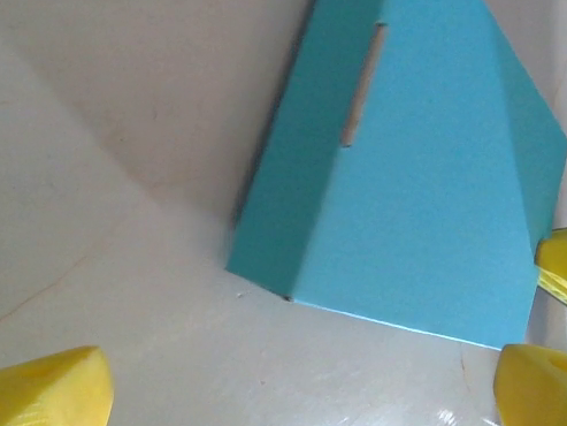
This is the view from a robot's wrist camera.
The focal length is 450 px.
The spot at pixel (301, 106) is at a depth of 0.143 meters.
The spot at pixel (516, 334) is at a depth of 0.252 meters.
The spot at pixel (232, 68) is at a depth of 0.139 meters.
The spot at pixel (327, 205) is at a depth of 0.130 meters.
